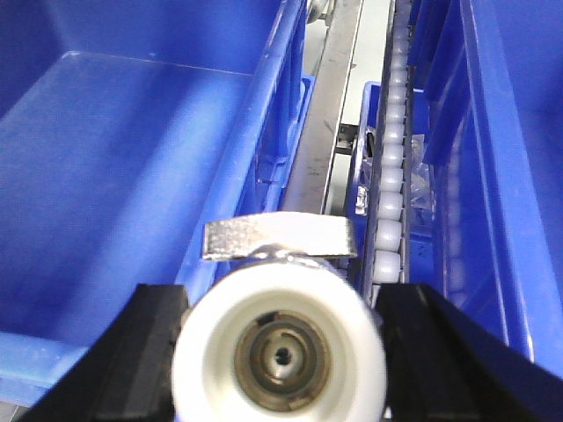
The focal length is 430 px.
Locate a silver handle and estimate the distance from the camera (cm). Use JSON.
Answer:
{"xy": [277, 240], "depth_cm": 12.1}

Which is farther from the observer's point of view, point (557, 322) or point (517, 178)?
point (517, 178)

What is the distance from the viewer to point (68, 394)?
0.07 metres

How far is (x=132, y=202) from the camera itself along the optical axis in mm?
437

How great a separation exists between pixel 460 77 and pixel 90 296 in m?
0.36

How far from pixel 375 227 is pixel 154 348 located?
0.35 meters

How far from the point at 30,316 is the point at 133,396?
13.69 inches

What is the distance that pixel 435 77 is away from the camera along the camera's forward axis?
47.9 centimetres

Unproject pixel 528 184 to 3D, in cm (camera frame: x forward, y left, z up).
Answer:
(21.6, -12.1, 0.6)

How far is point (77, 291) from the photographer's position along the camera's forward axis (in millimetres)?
391

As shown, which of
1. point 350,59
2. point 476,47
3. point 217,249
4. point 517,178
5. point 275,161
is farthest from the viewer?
point 350,59

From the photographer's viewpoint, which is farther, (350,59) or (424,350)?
(350,59)

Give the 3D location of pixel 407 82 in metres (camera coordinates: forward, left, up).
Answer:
(0.575, -0.166, 0.151)

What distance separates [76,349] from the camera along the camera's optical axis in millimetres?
177

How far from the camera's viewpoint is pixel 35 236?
412 mm

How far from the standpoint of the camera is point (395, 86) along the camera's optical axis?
56.2cm

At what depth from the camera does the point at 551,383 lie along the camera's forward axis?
6.8 cm

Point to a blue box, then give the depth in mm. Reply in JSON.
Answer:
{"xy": [115, 168], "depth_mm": 459}

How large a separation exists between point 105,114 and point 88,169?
0.09 meters
